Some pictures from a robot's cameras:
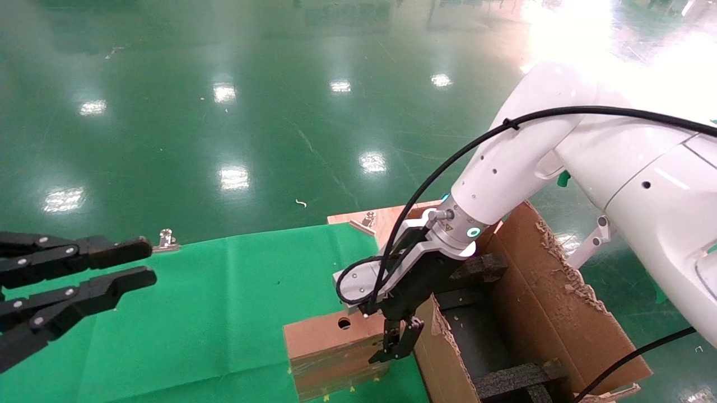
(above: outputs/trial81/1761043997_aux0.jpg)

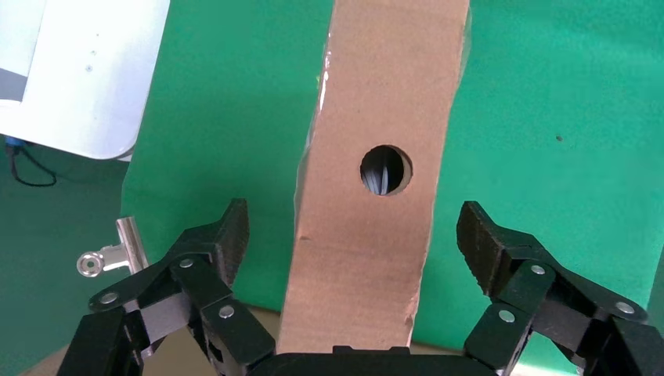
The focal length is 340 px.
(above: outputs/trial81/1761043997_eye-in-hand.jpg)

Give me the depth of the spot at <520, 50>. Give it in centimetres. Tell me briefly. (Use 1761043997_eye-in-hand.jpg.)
Roughly 36.2 cm from the viewpoint.
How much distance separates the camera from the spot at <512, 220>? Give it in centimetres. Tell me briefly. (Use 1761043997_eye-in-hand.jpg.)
The camera is 35.9 cm from the spot at <512, 220>.
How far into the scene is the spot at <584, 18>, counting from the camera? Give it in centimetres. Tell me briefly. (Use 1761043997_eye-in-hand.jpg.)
The depth is 35.9 cm.
